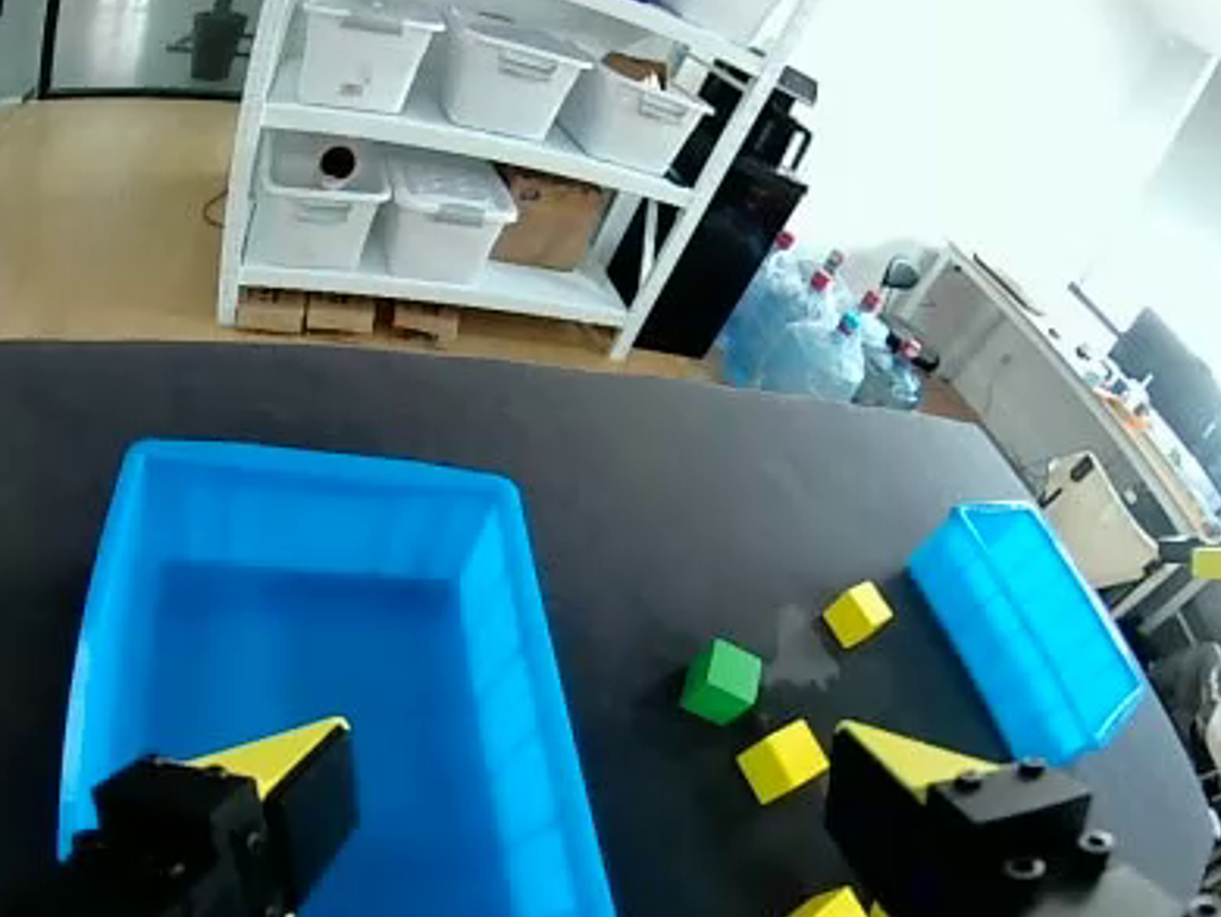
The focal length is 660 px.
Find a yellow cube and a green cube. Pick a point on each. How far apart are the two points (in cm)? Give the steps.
Yellow cube: at (787, 758), depth ≈ 29.9 cm
Green cube: at (724, 680), depth ≈ 31.8 cm
Offset across the image ≈ 4.8 cm
Depth offset = 31.8 − 29.9 = 1.9 cm
Total distance = √(offset across the image² + depth offset²) = √(4.8² + 1.9²) = 5.2 cm
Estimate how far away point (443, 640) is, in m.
0.300
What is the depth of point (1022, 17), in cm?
176.5
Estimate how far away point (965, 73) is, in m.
1.974
